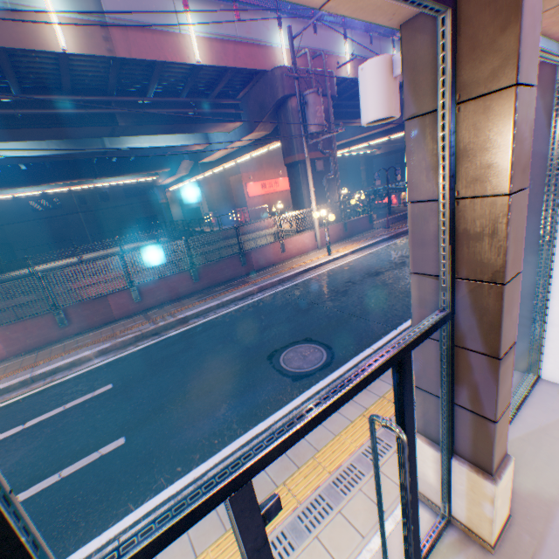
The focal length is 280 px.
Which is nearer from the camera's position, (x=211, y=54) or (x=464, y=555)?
(x=464, y=555)

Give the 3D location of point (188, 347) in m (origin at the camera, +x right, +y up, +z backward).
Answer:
(-2.52, -1.87, -7.72)

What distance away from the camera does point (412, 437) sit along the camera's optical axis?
2037 millimetres

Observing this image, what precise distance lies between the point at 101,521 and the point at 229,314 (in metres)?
6.19

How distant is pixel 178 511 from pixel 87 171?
33278mm

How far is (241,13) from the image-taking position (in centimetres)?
1320

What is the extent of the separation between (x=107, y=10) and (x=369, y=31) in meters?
15.4

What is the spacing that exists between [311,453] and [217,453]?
58.9 inches

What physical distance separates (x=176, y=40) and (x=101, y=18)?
8.97 ft

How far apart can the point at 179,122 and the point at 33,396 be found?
1450 cm

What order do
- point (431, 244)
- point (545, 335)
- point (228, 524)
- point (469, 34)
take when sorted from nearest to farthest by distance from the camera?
point (469, 34) < point (431, 244) < point (228, 524) < point (545, 335)

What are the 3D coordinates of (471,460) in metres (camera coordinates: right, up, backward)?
(1.66, -1.57, -2.42)

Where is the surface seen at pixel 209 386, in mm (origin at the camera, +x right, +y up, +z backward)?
(-1479, -2251, -5879)

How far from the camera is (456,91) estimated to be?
1695 mm

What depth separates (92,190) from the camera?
4625cm

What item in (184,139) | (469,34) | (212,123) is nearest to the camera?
(469,34)

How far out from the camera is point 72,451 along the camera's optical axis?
15.9ft

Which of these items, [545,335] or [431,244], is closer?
[431,244]

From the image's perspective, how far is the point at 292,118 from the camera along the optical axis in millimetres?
15055

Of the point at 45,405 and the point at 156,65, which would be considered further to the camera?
the point at 156,65

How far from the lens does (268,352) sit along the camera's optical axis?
22.1 ft

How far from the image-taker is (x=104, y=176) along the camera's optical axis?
27750mm

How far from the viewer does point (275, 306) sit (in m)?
9.38
